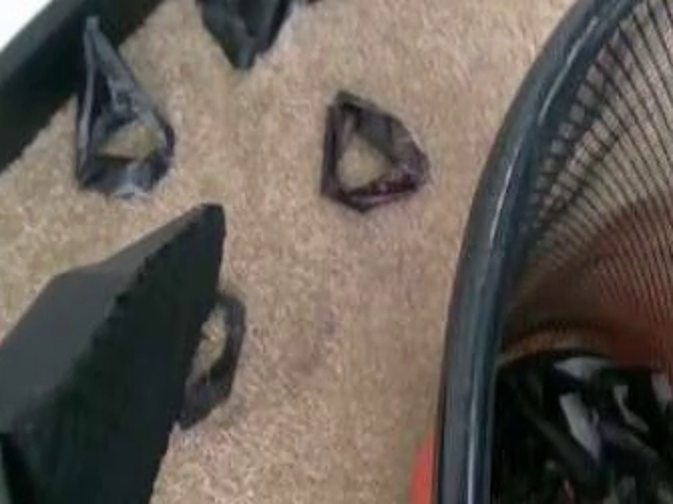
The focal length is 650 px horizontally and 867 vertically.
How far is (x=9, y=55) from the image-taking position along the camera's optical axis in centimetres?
33.7

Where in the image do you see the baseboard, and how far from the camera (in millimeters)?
(45, 67), 355 millimeters

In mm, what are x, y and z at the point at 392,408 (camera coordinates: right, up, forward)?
(32, -64, 356)

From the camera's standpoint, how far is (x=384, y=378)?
0.360 m

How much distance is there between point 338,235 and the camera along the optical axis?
37.9 cm

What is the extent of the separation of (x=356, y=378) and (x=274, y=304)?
0.180ft

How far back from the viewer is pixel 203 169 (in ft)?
1.266

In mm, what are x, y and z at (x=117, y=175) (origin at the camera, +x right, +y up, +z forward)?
(-119, 32, 378)

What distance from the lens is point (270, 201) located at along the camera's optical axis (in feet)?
1.256

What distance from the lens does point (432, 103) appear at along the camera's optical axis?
1.323ft

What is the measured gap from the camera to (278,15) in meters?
0.410

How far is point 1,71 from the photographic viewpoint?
1.104ft

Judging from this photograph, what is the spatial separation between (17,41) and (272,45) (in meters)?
0.136

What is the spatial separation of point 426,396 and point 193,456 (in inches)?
4.88

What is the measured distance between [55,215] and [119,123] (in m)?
0.050
